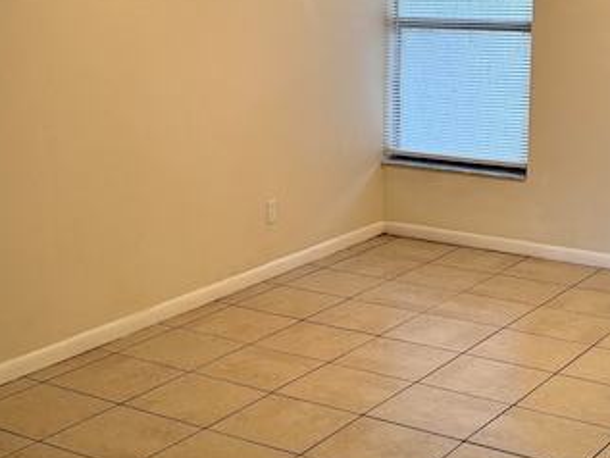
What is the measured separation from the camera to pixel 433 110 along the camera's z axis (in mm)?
5926

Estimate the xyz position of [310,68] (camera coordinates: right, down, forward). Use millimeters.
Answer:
(29, -826, 5390)

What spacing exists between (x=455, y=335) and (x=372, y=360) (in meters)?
0.46

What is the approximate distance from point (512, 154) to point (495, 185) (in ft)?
0.63

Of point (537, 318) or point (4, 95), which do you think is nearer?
point (4, 95)

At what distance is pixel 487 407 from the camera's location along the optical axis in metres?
3.77

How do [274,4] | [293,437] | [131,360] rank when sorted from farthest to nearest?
[274,4]
[131,360]
[293,437]

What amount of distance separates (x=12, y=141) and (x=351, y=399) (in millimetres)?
1556

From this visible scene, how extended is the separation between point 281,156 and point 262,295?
28.4 inches

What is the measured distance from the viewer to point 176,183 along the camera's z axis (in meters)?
4.64

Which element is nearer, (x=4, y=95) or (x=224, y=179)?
(x=4, y=95)

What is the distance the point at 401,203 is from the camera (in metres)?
6.10

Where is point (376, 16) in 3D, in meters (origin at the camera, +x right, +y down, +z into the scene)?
(0.40, -1.19, 5.84)

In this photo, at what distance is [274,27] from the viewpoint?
5085 millimetres

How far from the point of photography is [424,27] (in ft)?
19.1

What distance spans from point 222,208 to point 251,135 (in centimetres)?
39

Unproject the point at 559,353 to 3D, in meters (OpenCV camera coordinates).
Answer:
(1.02, 0.49, 4.28)

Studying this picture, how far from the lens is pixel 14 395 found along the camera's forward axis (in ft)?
12.8

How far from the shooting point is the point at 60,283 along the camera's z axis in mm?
4168

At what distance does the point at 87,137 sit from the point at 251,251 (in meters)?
1.26

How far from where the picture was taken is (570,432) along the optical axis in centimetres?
356

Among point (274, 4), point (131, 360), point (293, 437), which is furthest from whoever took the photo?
point (274, 4)

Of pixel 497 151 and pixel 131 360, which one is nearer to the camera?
pixel 131 360
